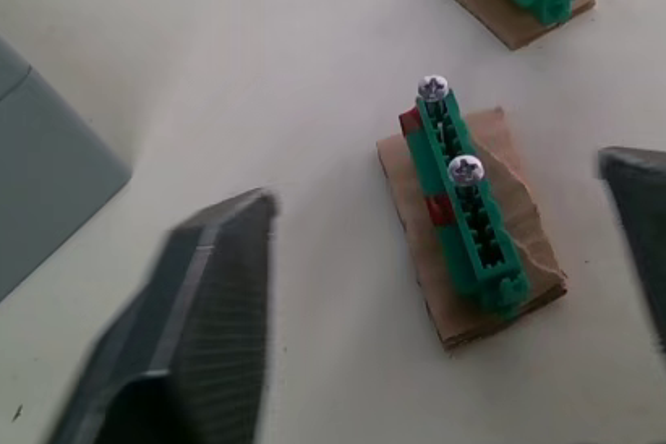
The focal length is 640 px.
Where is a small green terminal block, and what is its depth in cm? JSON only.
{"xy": [485, 269], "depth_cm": 11.6}
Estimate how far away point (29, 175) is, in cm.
14.1
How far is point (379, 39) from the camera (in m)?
0.168
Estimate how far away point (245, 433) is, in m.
0.078
